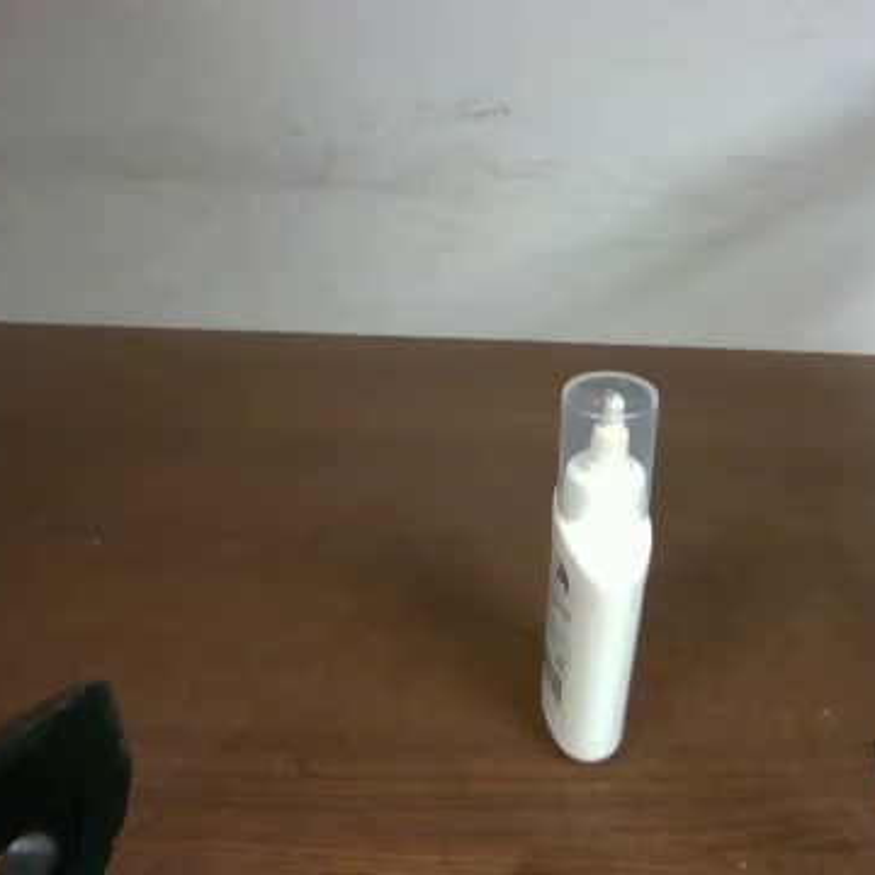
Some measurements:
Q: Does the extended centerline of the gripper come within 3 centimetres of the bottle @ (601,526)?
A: no
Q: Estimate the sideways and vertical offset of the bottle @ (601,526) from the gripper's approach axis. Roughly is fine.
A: right 0.03 metres, then down 0.06 metres
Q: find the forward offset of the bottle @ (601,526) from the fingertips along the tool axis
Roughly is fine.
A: 0.14 metres
